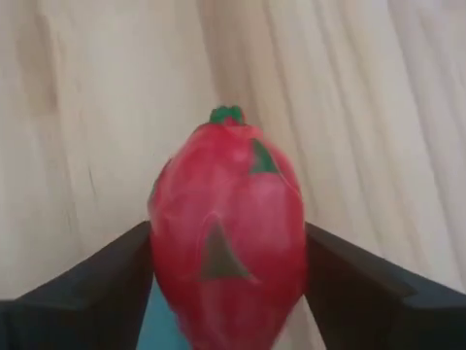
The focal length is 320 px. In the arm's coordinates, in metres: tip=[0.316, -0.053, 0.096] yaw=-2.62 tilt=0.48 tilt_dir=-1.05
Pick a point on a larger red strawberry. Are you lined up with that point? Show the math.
Larger red strawberry: pixel (227, 210)
Spot straight below the gripper: (229, 230)
Offset right in the image ≈ -0.004 m
Offset up in the image ≈ 0.007 m
Image right, in the arm's axes = (cos(yaw), sin(yaw)) = (cos(-2.62), sin(-2.62)) = (-0.867, -0.498)
Image up, in the arm's axes = (-sin(yaw), cos(yaw)) = (0.498, -0.867)
Move = offset right · image right + offset up · image up = -0.004 · (-0.867, -0.498) + 0.007 · (0.498, -0.867) = (0.007, -0.004) m
Goal = tip + move = (0.316, -0.053) + (0.007, -0.004) = (0.323, -0.057) m
Distance to move = √(0.007² + (-0.004)²) = 0.008 m
Lined up (within 0.02 m)? 0.008 < 0.02, so yes
